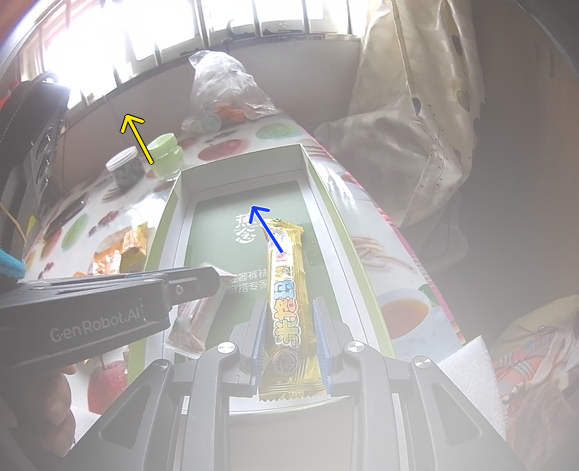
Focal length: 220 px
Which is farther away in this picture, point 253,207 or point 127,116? Point 127,116
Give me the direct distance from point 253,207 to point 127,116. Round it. About 23 inches
